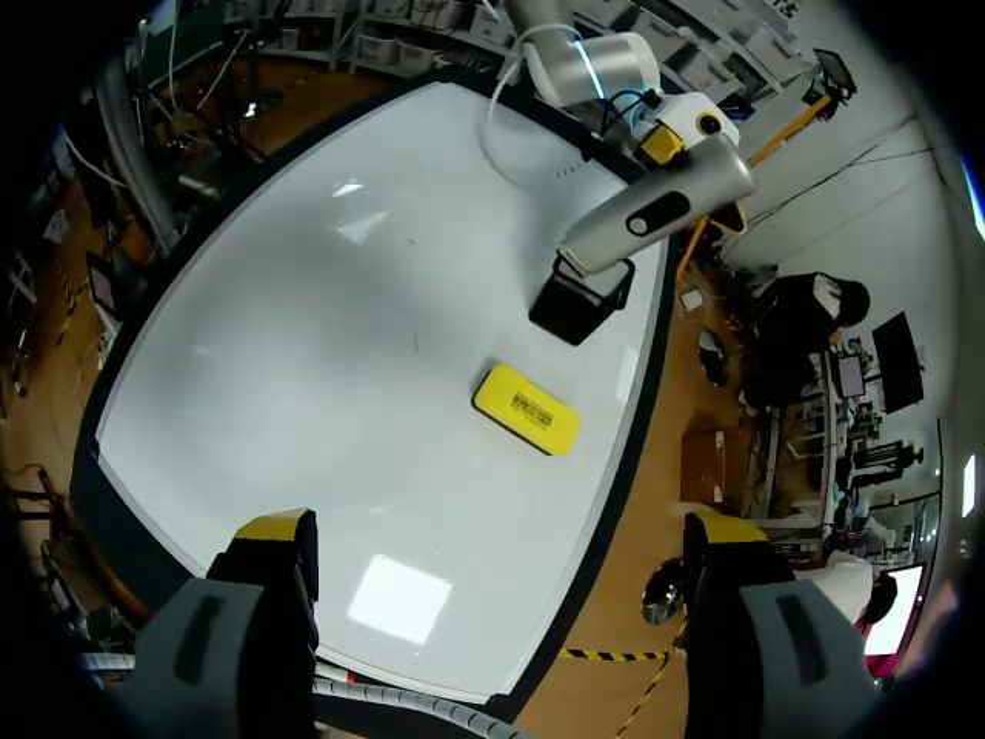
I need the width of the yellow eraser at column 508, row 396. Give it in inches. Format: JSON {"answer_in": 2.1}
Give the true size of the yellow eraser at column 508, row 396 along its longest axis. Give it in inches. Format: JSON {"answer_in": 4.4}
